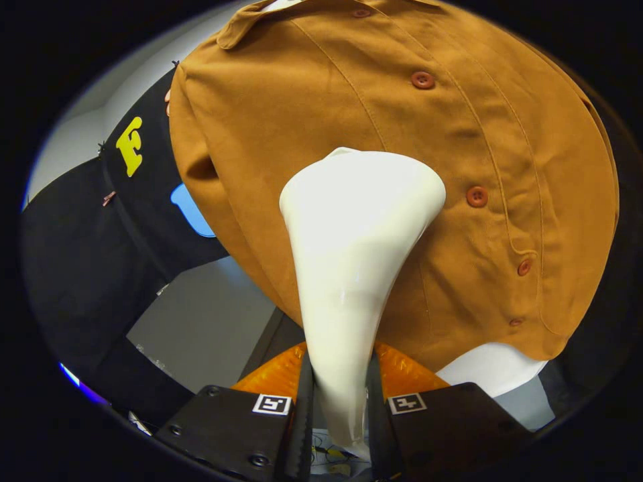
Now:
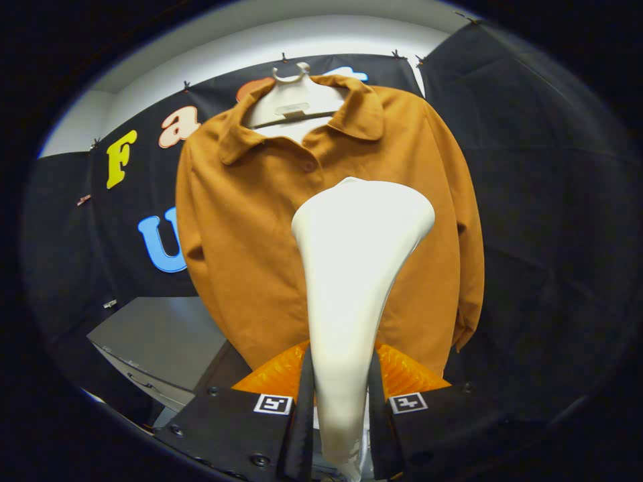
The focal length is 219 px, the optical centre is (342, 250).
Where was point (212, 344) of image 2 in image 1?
[262, 316]
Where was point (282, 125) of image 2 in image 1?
out of view
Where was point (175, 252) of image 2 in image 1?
hidden
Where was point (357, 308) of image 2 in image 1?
moved
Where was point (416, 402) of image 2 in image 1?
on the gripper
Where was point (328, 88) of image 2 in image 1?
out of view
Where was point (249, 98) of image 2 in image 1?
out of view
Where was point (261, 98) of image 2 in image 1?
out of view
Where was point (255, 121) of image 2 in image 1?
out of view
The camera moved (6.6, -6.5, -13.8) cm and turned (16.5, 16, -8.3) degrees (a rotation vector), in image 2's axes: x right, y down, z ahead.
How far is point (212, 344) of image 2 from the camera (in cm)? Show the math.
Same point in image 1: (262, 316)
Lens distortion: too large to triangulate
Estimated depth ≈ 29.0 cm
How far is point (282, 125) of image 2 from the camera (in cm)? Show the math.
Same point in image 1: out of view, so can't triangulate
Estimated depth ≈ 24.7 cm
